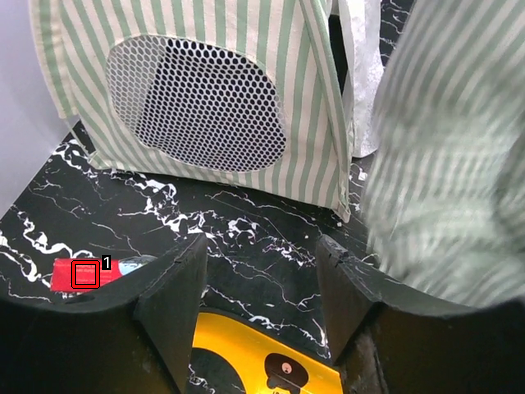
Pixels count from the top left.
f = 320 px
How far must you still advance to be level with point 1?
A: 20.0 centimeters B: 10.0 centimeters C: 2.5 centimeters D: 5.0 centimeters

B

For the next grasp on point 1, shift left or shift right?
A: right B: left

B

